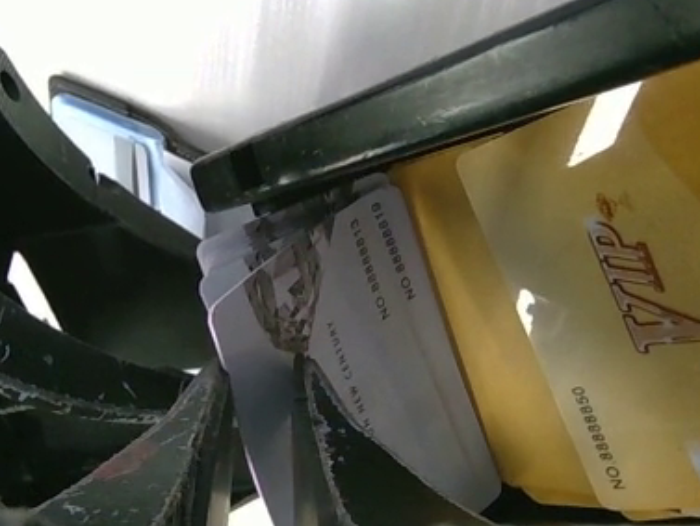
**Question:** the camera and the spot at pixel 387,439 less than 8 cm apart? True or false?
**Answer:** false

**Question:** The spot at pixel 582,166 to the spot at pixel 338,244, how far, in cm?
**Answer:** My estimate is 5.0 cm.

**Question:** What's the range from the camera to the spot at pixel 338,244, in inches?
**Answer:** Depth: 6.1 in.

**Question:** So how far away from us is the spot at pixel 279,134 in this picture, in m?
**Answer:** About 0.126 m.

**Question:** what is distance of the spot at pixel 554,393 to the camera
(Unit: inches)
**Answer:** Its depth is about 6.4 in.

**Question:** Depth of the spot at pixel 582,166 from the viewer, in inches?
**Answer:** Roughly 5.5 in.

